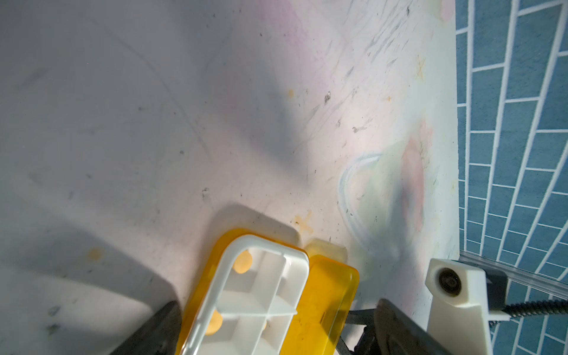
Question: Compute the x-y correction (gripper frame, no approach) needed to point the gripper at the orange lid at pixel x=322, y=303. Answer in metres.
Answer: Move the gripper 0.033 metres to the right and 0.046 metres down.

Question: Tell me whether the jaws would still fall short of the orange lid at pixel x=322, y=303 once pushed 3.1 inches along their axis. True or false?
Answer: False

